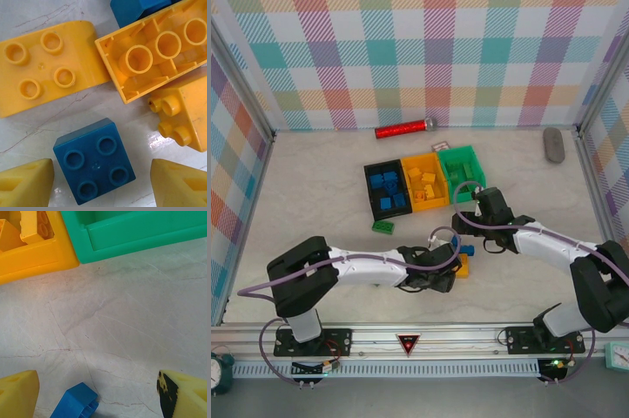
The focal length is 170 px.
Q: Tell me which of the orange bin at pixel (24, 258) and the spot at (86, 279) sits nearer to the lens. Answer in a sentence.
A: Between the orange bin at pixel (24, 258) and the spot at (86, 279), the one closer to the camera is the orange bin at pixel (24, 258).
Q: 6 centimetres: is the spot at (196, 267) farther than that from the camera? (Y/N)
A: Y.
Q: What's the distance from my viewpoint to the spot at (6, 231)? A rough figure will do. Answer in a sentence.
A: The spot at (6, 231) lies at roughly 16 centimetres from the camera.
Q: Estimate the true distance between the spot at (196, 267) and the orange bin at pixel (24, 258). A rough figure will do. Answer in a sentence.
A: The distance of the spot at (196, 267) from the orange bin at pixel (24, 258) is about 15 centimetres.
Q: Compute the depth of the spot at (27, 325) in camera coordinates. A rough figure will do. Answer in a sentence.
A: The photo places the spot at (27, 325) at a depth of 19 centimetres.
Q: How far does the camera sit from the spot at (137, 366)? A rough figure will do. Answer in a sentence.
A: Seen from the camera, the spot at (137, 366) lies at a depth of 15 centimetres.
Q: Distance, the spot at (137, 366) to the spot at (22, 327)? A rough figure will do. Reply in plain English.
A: Straight-line distance, the spot at (137, 366) to the spot at (22, 327): 13 centimetres.
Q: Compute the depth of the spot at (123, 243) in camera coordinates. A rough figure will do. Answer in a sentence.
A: Seen from the camera, the spot at (123, 243) lies at a depth of 13 centimetres.
